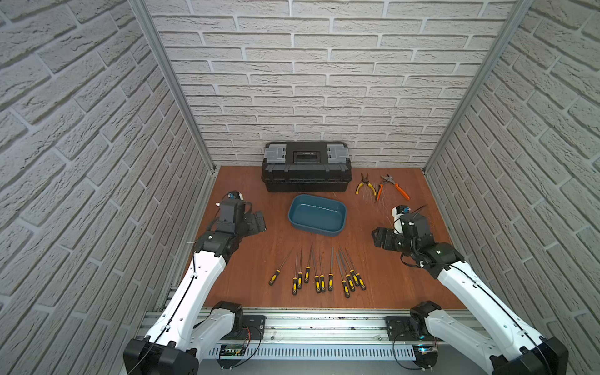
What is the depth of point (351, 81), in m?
0.913
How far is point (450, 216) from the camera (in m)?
1.085
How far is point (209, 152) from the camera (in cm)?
118.6
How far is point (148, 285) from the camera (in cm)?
78.7
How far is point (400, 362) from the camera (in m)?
0.704
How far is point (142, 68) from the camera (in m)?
0.743
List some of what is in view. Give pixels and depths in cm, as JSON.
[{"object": "file tool five", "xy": [317, 282], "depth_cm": 84.2}, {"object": "yellow handled pliers", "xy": [363, 182], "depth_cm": 116.1}, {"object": "file tool two", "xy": [295, 279], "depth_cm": 85.0}, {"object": "file tool three", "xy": [300, 274], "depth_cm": 86.9}, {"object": "black plastic toolbox", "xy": [288, 166], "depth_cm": 99.5}, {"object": "file tool one", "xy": [272, 281], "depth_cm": 84.5}]
